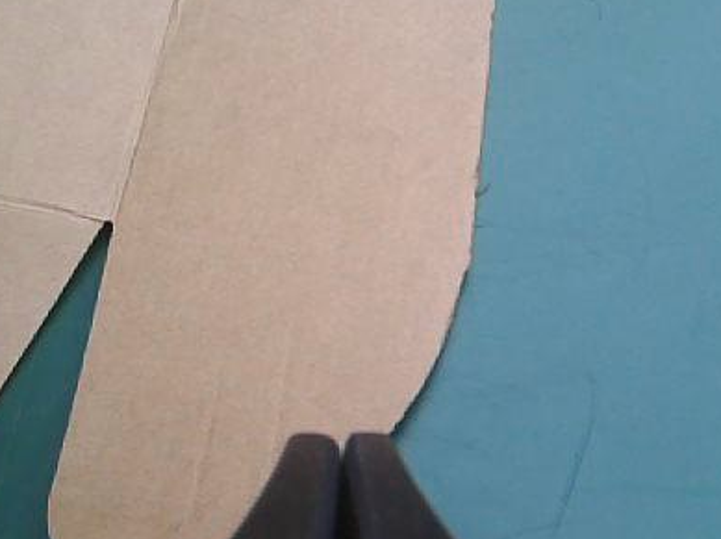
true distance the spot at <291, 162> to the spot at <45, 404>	92 mm.
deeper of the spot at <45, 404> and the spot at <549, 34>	The spot at <549, 34>.
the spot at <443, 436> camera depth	228 mm.
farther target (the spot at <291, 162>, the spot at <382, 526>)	The spot at <291, 162>.
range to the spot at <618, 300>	241 mm.
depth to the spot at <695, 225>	251 mm.
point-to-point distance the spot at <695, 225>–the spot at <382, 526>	184 mm.
